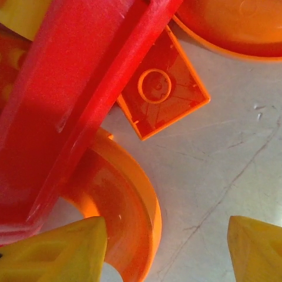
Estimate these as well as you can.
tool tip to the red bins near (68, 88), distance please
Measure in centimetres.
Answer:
It measures 6.4 centimetres.
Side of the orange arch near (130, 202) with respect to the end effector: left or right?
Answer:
It's left for the orange arch near (130, 202).
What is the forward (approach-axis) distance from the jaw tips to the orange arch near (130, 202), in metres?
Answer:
Roughly 0.009 metres ahead of the tips.
